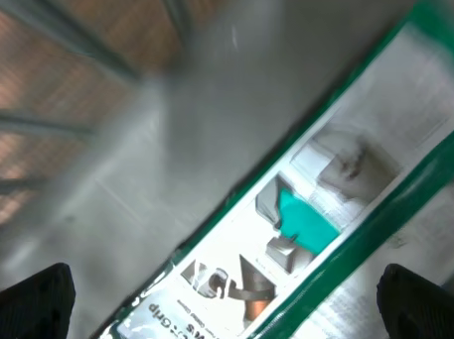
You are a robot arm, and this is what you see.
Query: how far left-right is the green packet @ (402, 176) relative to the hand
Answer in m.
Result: 0.104 m to the right.
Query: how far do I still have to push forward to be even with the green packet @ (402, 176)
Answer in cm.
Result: 9.6 cm.
